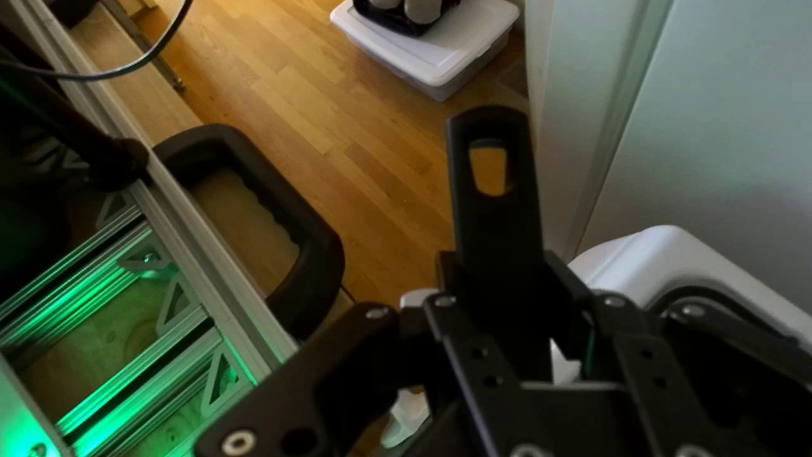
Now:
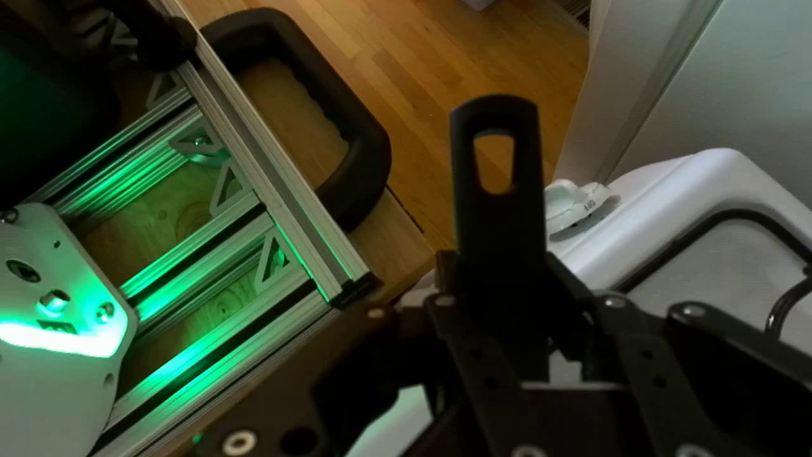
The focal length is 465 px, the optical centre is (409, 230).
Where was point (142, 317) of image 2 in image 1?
[79, 455]
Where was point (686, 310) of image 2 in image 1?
on the gripper
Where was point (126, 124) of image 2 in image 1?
[75, 246]
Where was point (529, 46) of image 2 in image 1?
hidden
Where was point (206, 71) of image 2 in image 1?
[156, 187]
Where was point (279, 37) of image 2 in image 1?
[229, 149]
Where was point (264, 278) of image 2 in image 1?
[211, 400]
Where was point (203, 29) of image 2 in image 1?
[155, 147]
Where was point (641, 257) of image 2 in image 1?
hidden
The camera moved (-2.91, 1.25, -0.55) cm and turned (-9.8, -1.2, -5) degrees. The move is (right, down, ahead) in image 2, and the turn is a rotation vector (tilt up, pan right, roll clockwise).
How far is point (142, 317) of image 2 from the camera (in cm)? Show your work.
In image 1: (79, 455)
Lens distortion: small
With the camera's turn undone = (79, 455) rotated by (9.8, 1.2, 5) degrees = (98, 335)
Parallax in x = 98 − 142 = -44 px
Pixels from centre = 98 − 409 = -311 px
Depth = (focal length × move right − pixels from centre × move ahead) ÷ parallax = (465 × (-2.91) − (-311) × (-0.55)) ÷ (-44) = (-1353.15 − 171.05) ÷ (-44) = -1524.2 ÷ (-44) = 34.6 cm
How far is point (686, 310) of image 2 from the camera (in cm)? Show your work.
In image 1: it moves with the camera, so can't triangulate
Depth by eye ≈ 12.0 cm
